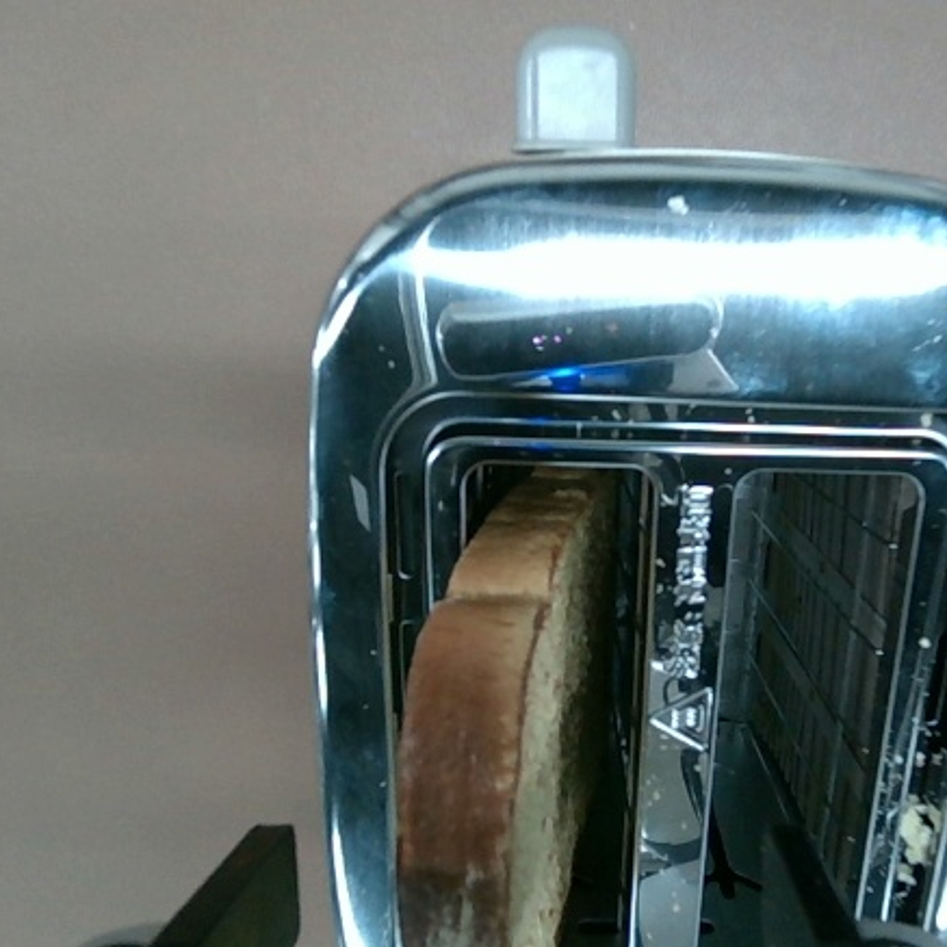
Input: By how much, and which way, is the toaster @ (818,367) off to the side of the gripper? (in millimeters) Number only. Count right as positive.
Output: 52
